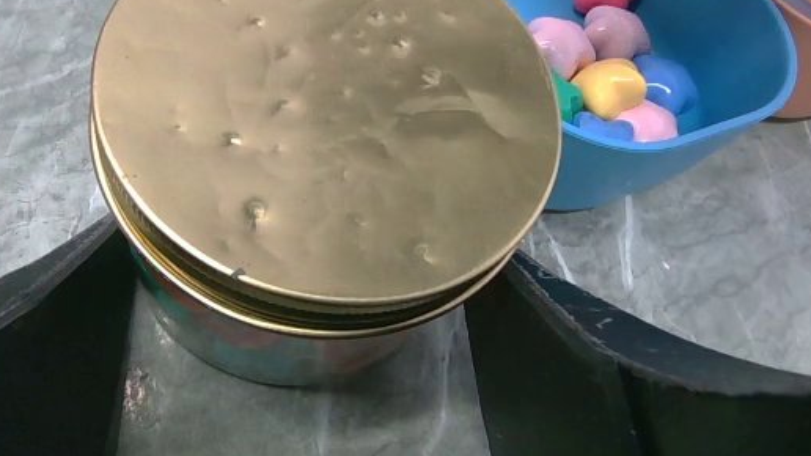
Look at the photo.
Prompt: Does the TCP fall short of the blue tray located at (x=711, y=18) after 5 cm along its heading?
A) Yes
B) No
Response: A) Yes

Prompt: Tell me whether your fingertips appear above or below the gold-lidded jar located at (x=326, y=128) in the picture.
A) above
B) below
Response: B) below

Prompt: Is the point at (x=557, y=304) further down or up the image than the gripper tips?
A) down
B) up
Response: A) down

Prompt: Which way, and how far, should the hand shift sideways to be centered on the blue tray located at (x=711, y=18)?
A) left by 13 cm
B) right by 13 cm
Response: B) right by 13 cm

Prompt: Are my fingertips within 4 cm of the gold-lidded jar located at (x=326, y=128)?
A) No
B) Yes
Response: A) No

